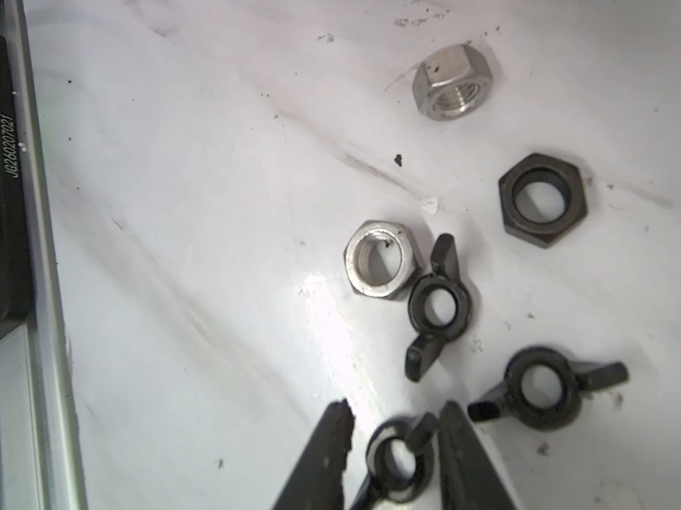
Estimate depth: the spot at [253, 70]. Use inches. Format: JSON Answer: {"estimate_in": 7.0}
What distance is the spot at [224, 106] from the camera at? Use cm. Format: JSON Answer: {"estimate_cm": 18.1}
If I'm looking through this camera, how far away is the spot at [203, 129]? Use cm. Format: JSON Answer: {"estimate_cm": 18.5}
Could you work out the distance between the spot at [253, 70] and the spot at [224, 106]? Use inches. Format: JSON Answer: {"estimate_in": 0.8}
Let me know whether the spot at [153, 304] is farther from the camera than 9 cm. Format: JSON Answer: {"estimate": true}
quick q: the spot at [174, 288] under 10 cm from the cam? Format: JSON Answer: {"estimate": false}
